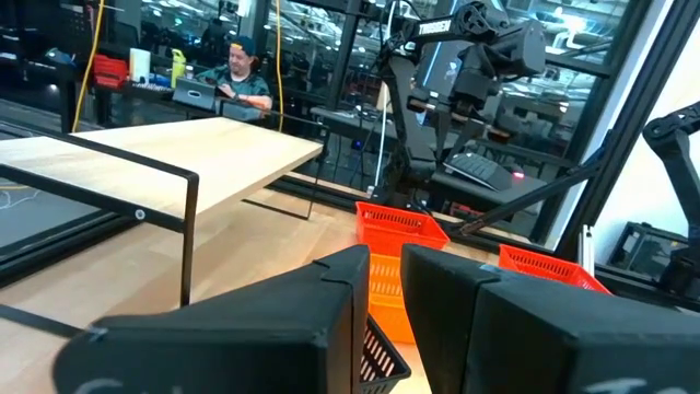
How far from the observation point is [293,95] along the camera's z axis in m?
2.37

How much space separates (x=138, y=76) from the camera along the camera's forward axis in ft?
6.67

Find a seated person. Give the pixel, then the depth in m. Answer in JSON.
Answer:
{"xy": [243, 88], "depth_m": 2.219}

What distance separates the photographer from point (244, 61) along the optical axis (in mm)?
2149

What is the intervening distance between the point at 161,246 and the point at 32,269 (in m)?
0.12

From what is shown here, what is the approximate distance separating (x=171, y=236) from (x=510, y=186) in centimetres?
78.8

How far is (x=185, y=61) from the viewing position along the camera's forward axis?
7.089 ft

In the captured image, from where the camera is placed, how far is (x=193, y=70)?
2089 millimetres

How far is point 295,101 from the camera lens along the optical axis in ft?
7.76

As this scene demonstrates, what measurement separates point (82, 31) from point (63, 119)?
57.3 cm

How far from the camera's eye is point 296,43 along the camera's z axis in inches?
91.59

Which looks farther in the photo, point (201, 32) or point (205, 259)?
point (201, 32)

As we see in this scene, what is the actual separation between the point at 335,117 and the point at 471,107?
1.994ft

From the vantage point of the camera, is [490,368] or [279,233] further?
[279,233]

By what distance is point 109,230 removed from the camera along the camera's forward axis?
1.421 ft

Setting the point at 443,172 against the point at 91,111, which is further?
the point at 91,111

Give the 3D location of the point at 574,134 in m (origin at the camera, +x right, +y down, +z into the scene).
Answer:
(1.578, -0.472, 2.498)

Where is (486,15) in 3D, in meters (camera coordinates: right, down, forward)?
(0.212, -0.294, 0.559)
